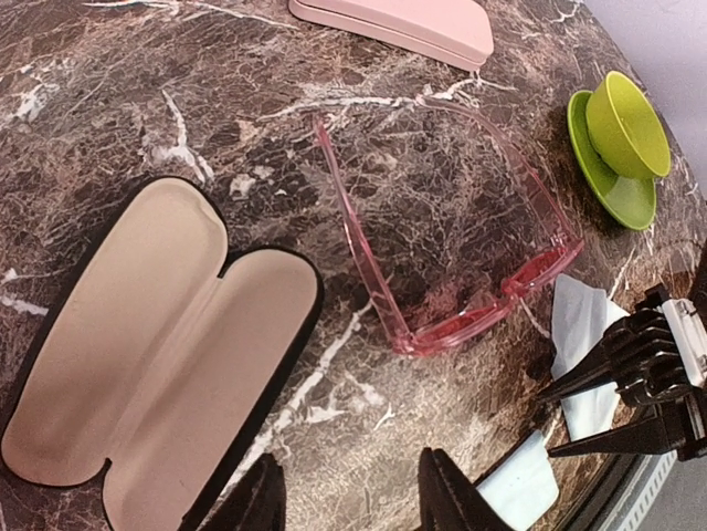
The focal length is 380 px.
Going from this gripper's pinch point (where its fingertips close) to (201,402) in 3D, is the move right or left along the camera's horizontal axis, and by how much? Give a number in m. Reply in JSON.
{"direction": "left", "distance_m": 0.062}

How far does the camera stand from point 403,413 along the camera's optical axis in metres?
0.20

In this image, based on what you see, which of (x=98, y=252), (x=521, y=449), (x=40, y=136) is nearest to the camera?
(x=98, y=252)

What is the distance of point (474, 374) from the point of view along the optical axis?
0.22 meters

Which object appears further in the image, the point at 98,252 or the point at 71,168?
the point at 71,168

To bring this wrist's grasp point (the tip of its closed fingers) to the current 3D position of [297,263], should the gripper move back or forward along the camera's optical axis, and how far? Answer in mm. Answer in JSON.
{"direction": "forward", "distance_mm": 73}

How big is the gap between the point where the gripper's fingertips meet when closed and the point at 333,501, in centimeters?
11.5

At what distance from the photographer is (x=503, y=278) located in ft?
0.79

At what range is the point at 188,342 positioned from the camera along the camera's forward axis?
0.17 m

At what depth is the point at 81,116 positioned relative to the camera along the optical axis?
0.18 m

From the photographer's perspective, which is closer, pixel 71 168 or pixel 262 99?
pixel 71 168

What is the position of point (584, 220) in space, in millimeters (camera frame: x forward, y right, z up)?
(282, 209, 40)

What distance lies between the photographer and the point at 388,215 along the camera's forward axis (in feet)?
0.74

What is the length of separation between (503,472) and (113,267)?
25.3cm

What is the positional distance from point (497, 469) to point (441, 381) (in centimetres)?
7.8

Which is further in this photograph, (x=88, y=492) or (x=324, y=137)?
(x=324, y=137)

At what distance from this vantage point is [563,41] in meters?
0.35

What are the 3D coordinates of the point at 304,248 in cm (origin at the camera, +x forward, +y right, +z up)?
(20.5, -2.1, 1.0)

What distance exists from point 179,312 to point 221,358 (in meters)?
0.04

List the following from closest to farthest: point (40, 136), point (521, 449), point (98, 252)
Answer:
1. point (98, 252)
2. point (40, 136)
3. point (521, 449)

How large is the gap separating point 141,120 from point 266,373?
0.16m

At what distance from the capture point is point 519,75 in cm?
29.8

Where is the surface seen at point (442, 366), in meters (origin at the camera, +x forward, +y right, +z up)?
(0.215, 0.058, -0.059)

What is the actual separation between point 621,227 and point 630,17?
41.6cm

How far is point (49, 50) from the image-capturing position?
0.583ft

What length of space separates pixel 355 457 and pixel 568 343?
178 millimetres

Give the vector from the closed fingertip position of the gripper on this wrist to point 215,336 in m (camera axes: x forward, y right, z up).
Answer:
(0.070, -0.060, 0.022)
